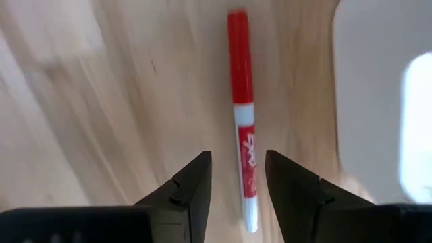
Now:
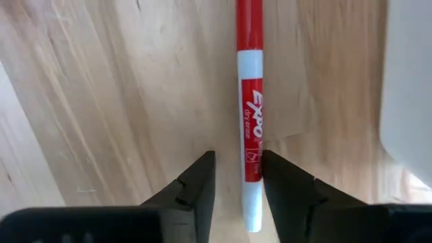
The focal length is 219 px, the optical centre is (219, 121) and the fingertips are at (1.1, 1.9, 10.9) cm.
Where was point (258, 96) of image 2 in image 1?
[251, 138]
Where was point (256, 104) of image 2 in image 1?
[250, 143]
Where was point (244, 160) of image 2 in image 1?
[242, 182]
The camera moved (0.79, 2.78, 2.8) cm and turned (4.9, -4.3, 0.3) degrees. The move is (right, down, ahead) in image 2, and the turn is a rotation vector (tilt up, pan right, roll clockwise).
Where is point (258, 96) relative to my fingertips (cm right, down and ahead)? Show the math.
Same point in image 1: (251, 138)
Lens distortion: small
With the camera's turn undone = (251, 138) rotated by (-4.9, 4.3, -0.3) degrees = (269, 157)
Disparity in y = 157 - 96 = 61 px
Pixels from centre = 157 - 121 = 36 px
Depth = (focal length × move down - pixels from centre × move ahead) / disparity = (219 × 2.78 - 36 × 2.8) / 61 = (608.82 - 100.8) / 61 = 508.02 / 61 = 8.3 cm
Right of the camera = (x - centre x) × depth / focal length = (258 - 219) × 8.3 / 219 = 1.5 cm
Down from the camera = (y - centre y) × depth / focal length = (96 - 121) × 8.3 / 219 = -0.9 cm
From the fingertips = (right, down, depth) - fingertips = (1.5, -0.9, 8.3) - (1.1, 1.9, 10.9) = (0.4, -2.8, -2.6) cm
If I closed now, would that point be between the fingertips? no
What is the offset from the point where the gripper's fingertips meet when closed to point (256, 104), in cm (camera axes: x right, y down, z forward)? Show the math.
Same point in image 1: (250, 143)
Lens distortion: small
With the camera's turn undone = (250, 143) rotated by (-4.9, 4.3, -0.3) degrees = (268, 162)
Disparity in y = 162 - 104 = 58 px
Pixels from centre = 162 - 121 = 41 px
Depth = (focal length × move down - pixels from centre × move ahead) / disparity = (219 × 2.78 - 41 × 2.8) / 58 = (608.82 - 114.8) / 58 = 494.02 / 58 = 8.5 cm
Right of the camera = (x - centre x) × depth / focal length = (256 - 219) × 8.5 / 219 = 1.4 cm
Down from the camera = (y - centre y) × depth / focal length = (104 - 121) × 8.5 / 219 = -0.7 cm
From the fingertips = (right, down, depth) - fingertips = (1.4, -0.7, 8.5) - (1.1, 1.9, 10.9) = (0.3, -2.6, -2.4) cm
If I closed now, would that point be between the fingertips? no
